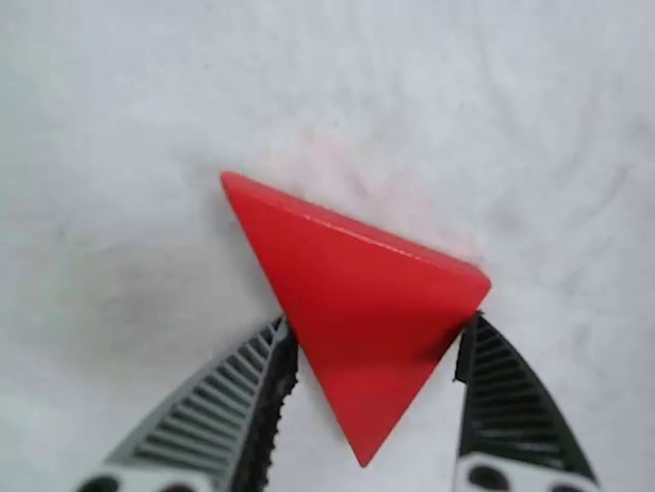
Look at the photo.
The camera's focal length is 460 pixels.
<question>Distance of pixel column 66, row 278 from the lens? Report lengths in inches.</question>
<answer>4 in</answer>
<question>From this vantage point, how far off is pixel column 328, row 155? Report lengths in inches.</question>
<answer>4 in</answer>
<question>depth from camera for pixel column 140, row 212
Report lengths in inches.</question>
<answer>4 in</answer>
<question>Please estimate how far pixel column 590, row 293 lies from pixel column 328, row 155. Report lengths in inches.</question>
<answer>3 in</answer>
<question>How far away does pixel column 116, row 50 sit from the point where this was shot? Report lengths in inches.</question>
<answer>4 in</answer>
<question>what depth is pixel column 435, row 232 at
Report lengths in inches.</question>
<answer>4 in</answer>
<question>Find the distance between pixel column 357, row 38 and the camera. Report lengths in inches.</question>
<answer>3 in</answer>
